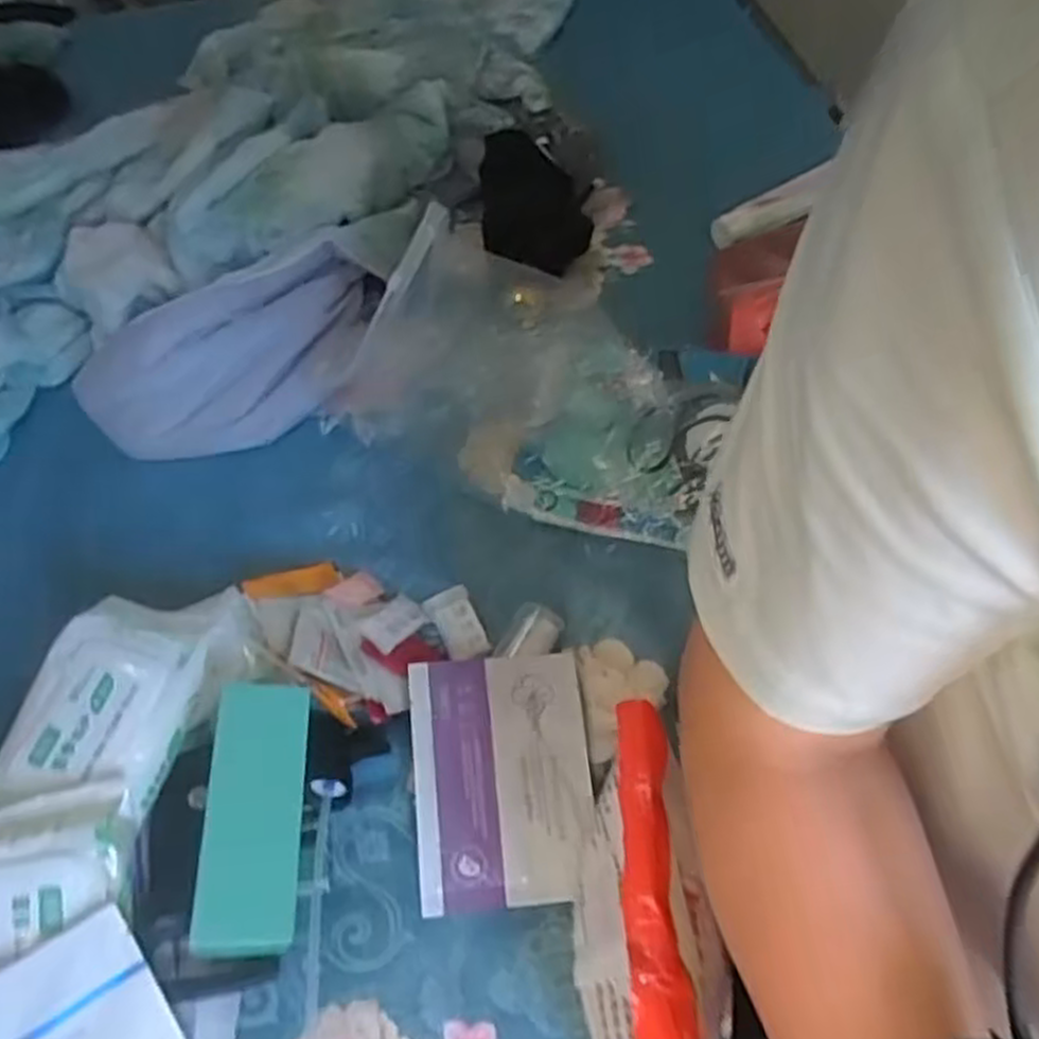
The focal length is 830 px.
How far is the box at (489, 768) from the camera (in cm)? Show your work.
Edges: (501, 658), (501, 908)
True span ≈ 16.0 cm
Span in the image = 908 - 658 = 250 px
Distance = focal length * true span / span in the image = 830 * 16.0 / 250 = 53.1 cm
